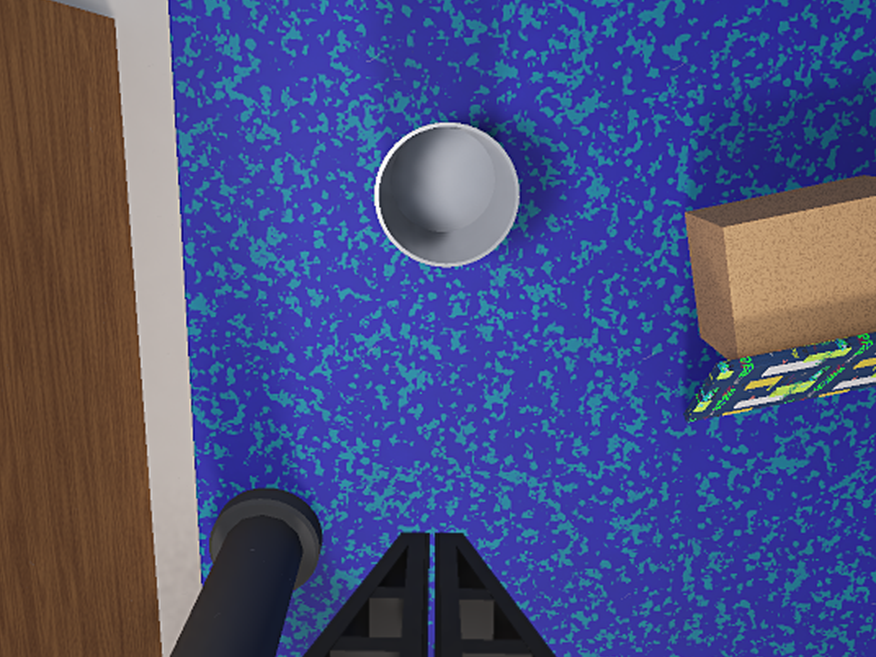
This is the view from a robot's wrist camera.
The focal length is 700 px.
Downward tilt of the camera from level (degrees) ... 72
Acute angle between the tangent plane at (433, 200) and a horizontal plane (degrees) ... 0
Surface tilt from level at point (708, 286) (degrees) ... 90
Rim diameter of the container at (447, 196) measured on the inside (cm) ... 8
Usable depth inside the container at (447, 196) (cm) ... 10
